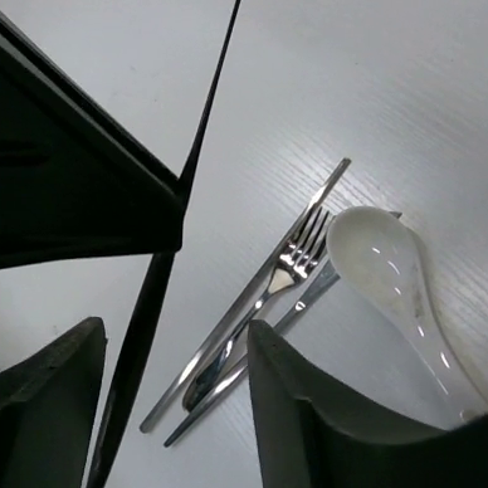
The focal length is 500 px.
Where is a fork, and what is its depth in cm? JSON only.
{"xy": [303, 250], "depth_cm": 30.7}
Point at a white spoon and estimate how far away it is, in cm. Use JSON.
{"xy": [374, 250], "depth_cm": 26.8}
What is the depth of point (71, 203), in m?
0.10
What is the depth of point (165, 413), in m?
0.35
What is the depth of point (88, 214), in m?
0.11
